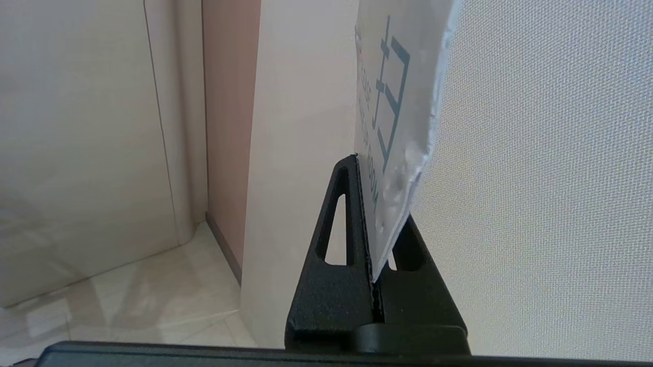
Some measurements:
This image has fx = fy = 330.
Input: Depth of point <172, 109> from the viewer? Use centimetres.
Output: 69.6 centimetres.
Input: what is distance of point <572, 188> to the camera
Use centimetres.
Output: 16.9 centimetres.
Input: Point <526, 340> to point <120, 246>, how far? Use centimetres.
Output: 90.0 centimetres.
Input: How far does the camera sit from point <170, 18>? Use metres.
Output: 0.593 metres.
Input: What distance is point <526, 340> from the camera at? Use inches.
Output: 8.5 inches.
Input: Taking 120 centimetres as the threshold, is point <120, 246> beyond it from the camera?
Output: No.
